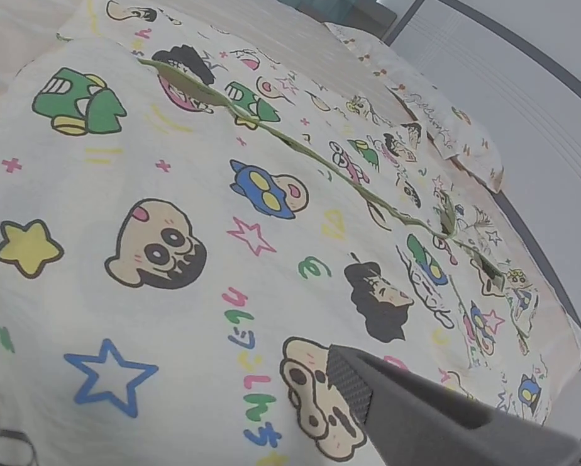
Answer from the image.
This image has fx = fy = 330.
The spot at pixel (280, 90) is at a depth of 12.5 in.
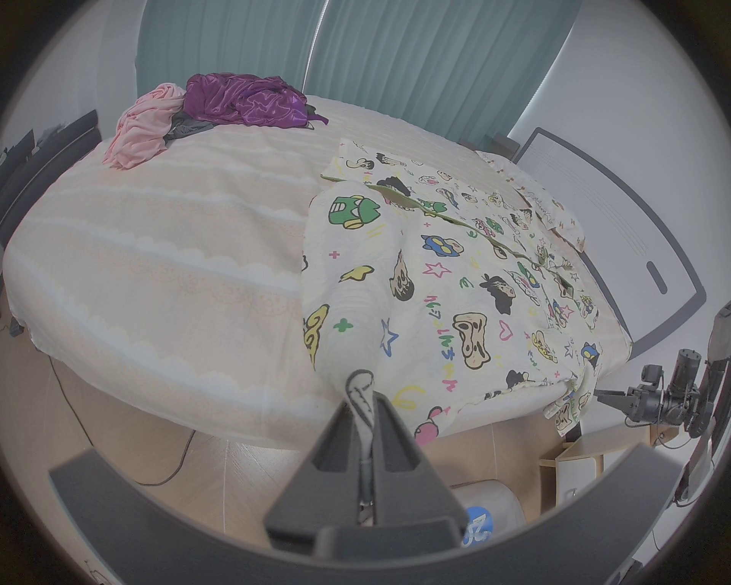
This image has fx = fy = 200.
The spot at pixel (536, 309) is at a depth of 7.9 in.
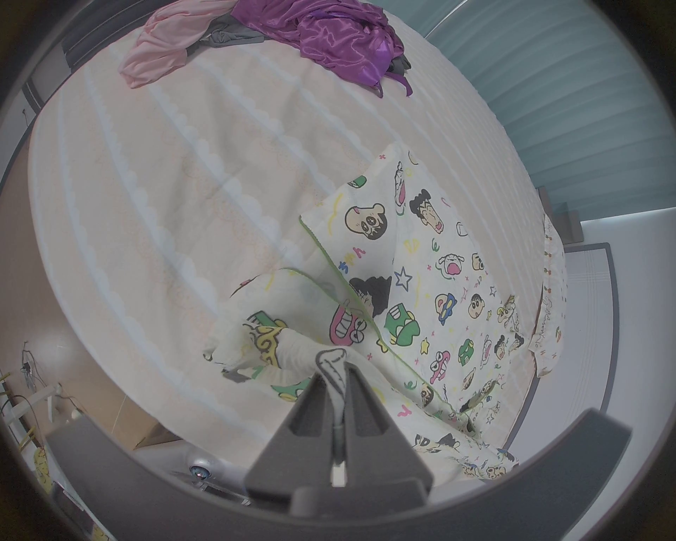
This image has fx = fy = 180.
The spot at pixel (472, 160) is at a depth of 12.4 in.
